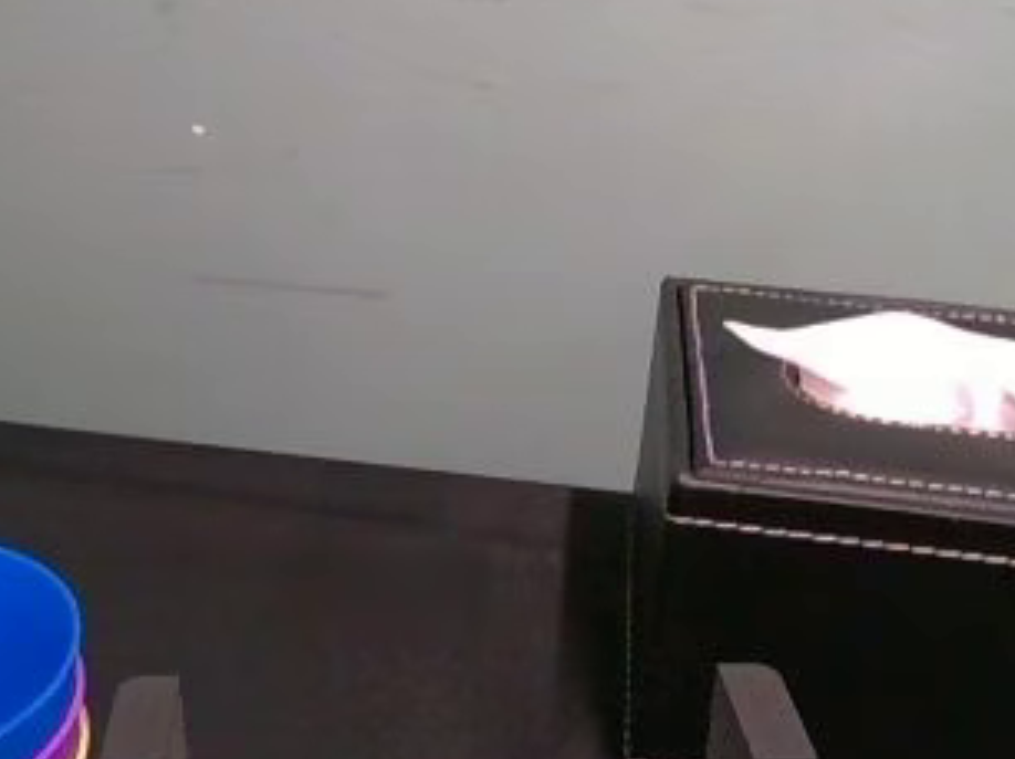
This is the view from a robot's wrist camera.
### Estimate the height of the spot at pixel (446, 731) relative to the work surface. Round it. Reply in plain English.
Relative to the work surface, the height of the spot at pixel (446, 731) is 0.00 metres.

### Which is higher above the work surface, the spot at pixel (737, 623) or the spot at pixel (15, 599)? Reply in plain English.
Of the spot at pixel (737, 623) and the spot at pixel (15, 599), the spot at pixel (15, 599) is higher.

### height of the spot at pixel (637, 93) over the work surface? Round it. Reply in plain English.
Measured up from the work surface, the spot at pixel (637, 93) is at 0.08 metres.

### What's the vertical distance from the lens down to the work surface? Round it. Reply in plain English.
The camera is 0.25 metres above the work surface.

